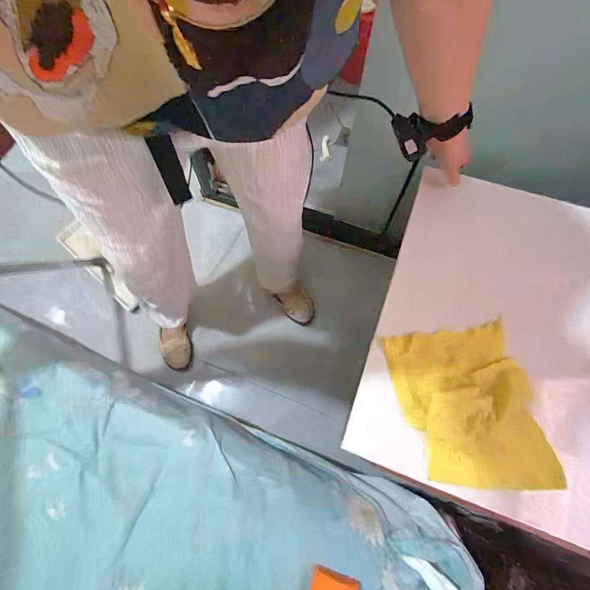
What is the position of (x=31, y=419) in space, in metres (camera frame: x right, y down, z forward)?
(-0.485, 0.229, 0.579)

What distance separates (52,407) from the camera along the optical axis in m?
0.60

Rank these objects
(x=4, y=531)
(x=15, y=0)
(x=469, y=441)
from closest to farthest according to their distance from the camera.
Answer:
(x=15, y=0), (x=469, y=441), (x=4, y=531)

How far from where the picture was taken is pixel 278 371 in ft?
3.62

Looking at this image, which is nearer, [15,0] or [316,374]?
[15,0]

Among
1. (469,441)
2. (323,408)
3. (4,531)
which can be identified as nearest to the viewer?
(469,441)

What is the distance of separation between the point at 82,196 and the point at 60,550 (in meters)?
0.57

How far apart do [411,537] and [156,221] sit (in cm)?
69.6

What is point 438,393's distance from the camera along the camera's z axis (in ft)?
1.58

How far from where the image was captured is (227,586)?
483 millimetres

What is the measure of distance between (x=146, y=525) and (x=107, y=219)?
1.676 ft

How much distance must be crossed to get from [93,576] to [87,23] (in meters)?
0.70

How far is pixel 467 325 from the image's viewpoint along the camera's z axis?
21.32 inches

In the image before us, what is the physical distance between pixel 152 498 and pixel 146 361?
0.63 metres

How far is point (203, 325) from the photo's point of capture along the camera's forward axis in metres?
1.10

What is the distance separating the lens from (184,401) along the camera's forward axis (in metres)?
0.71

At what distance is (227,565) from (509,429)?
1.540 feet

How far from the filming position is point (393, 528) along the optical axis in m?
0.56

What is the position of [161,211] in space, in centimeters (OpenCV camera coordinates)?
(-23.9, -14.7, 58.0)

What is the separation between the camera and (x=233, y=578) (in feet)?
1.57

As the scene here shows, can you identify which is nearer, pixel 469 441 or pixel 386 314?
pixel 469 441

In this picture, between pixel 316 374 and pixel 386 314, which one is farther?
pixel 316 374

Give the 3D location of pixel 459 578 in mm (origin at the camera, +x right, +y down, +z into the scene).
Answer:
(242, 421, 485)
